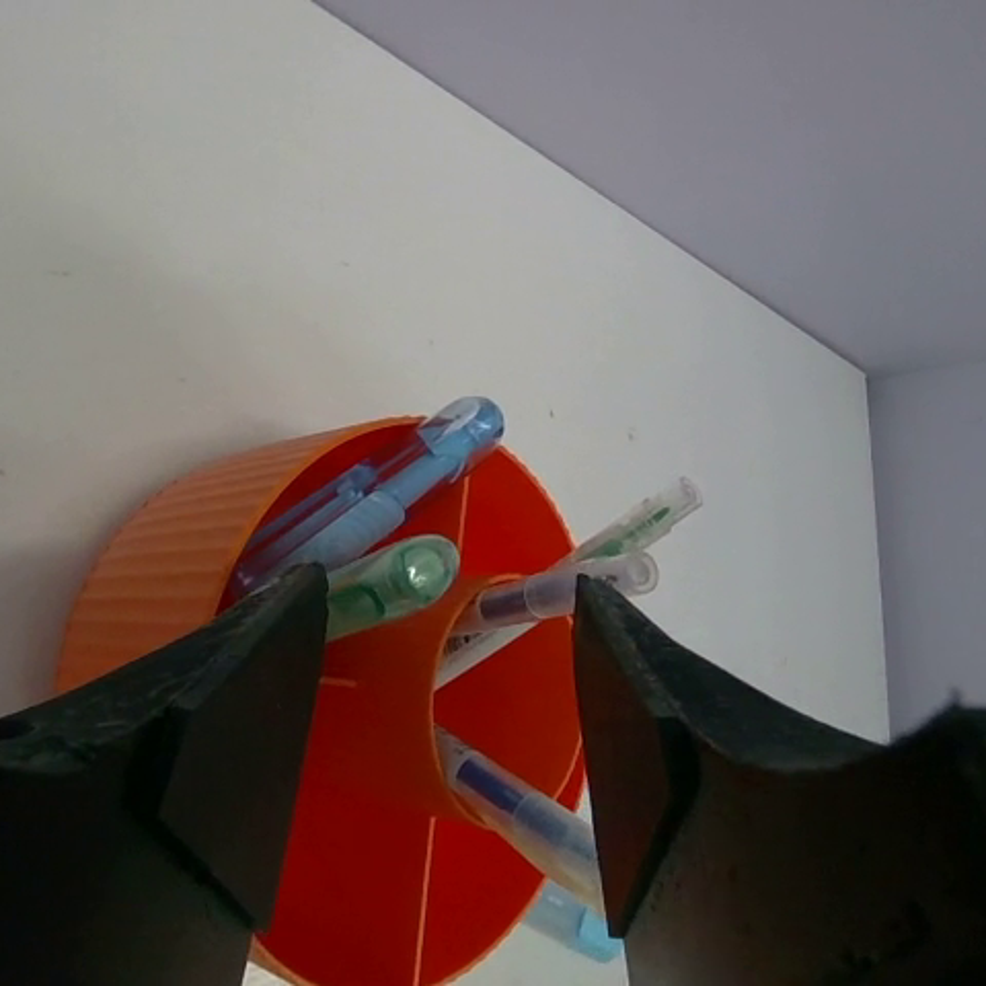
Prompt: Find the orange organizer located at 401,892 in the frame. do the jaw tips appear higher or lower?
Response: higher

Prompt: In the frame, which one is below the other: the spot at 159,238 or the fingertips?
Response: the fingertips

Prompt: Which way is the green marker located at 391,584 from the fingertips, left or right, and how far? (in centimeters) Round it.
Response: 1cm to the left

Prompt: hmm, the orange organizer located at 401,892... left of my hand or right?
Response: left

